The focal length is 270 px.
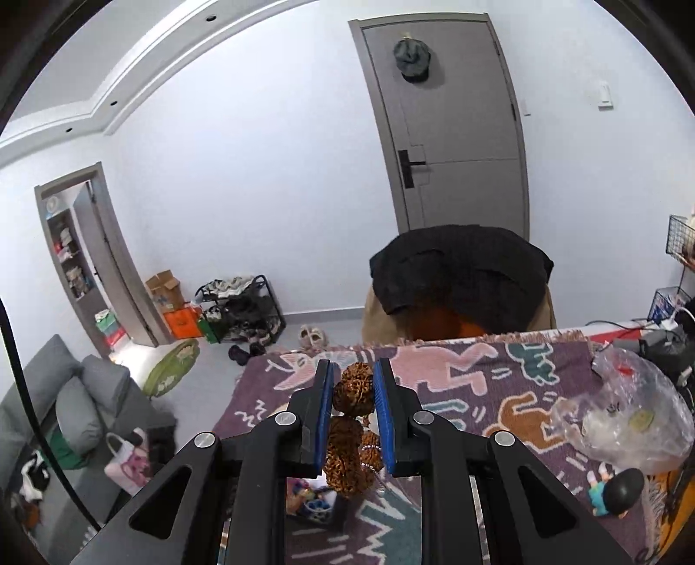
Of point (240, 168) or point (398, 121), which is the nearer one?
point (398, 121)

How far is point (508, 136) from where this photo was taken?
1.20 meters

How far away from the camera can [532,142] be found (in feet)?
3.52

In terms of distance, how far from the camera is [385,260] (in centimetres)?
71.7

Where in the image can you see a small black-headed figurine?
(617, 491)

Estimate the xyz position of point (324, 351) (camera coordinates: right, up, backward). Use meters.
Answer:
(-0.061, -0.118, -0.592)

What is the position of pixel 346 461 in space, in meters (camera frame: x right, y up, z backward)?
(-0.002, -0.080, -0.115)

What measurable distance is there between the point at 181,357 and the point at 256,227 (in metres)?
1.42

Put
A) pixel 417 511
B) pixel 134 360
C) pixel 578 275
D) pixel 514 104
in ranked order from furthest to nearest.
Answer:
pixel 134 360 → pixel 514 104 → pixel 578 275 → pixel 417 511

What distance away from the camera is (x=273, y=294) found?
6.827ft

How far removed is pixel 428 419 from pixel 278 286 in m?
2.05

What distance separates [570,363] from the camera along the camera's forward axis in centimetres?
38.2

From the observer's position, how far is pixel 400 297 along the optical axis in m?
0.65

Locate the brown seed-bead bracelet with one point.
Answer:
(348,435)

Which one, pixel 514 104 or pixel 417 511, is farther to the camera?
pixel 514 104

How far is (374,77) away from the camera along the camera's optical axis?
3.798ft

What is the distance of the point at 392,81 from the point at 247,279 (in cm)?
168.9

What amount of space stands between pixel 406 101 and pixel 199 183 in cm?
156.4

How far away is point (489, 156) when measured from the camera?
1295 mm
